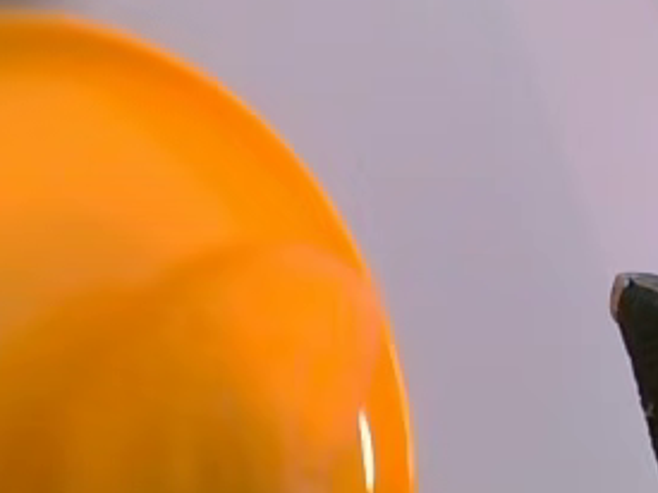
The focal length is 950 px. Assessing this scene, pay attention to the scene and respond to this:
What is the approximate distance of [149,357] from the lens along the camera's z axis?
17.7 centimetres

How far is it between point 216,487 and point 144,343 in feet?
0.103

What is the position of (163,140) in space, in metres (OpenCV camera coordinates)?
(-0.040, -0.025, 0.224)

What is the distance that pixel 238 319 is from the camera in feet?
0.647

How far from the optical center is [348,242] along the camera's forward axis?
0.251 meters

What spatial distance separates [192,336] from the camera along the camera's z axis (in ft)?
0.608

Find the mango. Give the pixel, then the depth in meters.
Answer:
[168, 458], 0.165 meters

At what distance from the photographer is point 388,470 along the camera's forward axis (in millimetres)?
247

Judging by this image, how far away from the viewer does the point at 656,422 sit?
0.326ft

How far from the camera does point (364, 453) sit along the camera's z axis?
0.792 feet

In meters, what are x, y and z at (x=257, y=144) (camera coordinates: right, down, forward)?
(-0.018, -0.025, 0.238)

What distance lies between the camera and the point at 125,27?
0.783 ft
